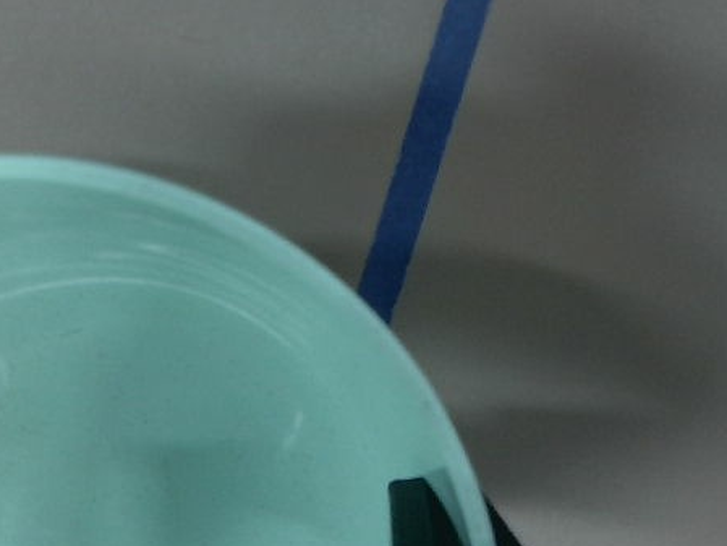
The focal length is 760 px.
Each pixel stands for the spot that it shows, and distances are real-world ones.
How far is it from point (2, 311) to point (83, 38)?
0.06 m

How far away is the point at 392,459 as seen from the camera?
0.17 metres

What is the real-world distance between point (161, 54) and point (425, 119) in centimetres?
6.2

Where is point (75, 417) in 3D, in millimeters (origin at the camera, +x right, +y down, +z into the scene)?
(-67, 34, 180)

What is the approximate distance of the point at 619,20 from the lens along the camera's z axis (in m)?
0.17

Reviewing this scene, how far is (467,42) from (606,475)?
0.11 metres

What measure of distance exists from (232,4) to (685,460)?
15.4 centimetres

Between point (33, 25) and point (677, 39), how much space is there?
14.5cm

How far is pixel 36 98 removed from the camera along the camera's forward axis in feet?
0.58

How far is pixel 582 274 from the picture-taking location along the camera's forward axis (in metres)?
0.18

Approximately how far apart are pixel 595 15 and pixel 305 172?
0.07 metres

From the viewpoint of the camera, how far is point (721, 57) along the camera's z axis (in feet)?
0.55

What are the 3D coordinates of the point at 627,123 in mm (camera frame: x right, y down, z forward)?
(61, -34, 172)

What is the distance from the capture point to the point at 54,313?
0.17m

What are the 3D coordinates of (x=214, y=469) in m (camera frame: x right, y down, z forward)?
(-0.035, 0.046, 0.182)

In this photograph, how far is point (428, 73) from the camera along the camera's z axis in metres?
0.17

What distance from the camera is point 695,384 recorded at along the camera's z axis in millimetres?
182

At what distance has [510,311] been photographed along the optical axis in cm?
18.3
